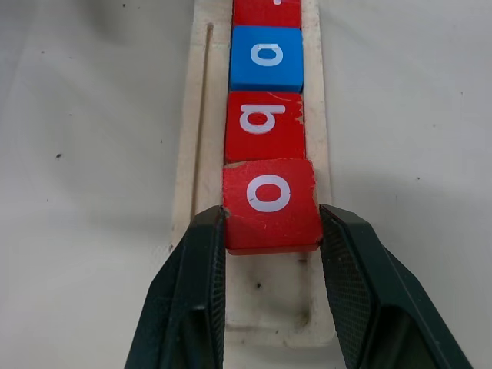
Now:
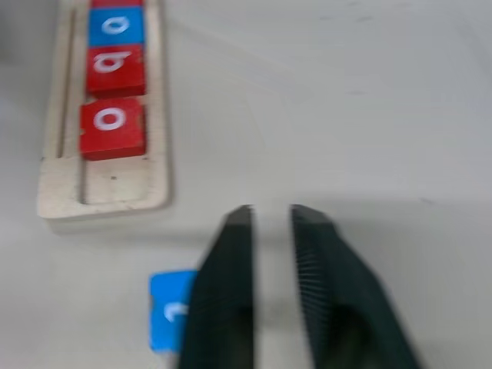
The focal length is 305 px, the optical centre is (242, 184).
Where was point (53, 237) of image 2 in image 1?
hidden
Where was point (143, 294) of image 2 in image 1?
out of view
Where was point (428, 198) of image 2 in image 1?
out of view
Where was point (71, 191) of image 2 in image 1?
hidden
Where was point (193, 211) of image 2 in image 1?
hidden
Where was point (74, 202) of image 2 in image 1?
hidden
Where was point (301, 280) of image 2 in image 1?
on the gripper
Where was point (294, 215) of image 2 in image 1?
on the gripper
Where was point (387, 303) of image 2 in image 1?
on the gripper
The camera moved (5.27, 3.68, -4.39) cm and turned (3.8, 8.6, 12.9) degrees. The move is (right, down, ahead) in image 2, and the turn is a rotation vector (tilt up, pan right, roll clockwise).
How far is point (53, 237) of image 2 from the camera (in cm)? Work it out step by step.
Same point in image 1: hidden, so can't triangulate
Depth ≈ 13.9 cm
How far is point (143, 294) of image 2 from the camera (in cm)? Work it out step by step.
Same point in image 1: out of view, so can't triangulate
Depth ≈ 13.2 cm
